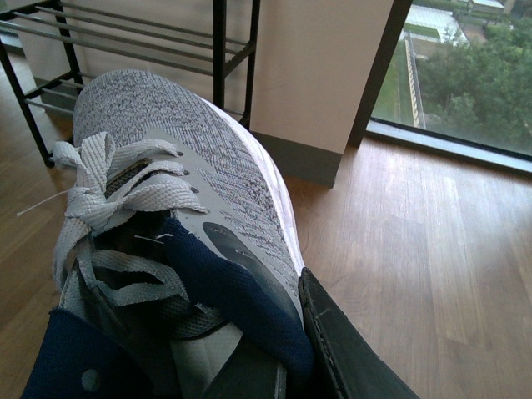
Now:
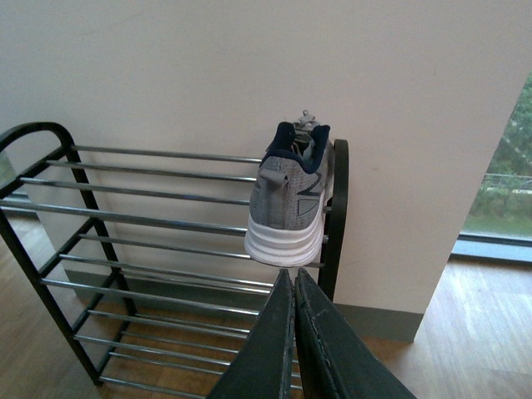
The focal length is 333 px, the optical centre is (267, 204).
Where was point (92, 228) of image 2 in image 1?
hidden
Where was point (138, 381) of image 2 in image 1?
hidden
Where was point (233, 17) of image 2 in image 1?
out of view
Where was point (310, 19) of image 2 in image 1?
out of view
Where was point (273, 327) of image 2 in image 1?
on the gripper
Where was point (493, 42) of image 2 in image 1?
out of view
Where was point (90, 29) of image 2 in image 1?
out of view
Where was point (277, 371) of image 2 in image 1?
on the gripper
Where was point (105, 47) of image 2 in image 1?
out of view
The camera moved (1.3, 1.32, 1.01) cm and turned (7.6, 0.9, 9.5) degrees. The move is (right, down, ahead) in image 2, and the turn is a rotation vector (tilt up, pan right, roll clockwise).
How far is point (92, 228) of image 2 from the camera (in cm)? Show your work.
Match in image 1: hidden, so can't triangulate
Depth by eye ≈ 70.0 cm
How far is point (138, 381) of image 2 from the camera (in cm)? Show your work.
Match in image 1: hidden, so can't triangulate
Depth by eye ≈ 77.3 cm
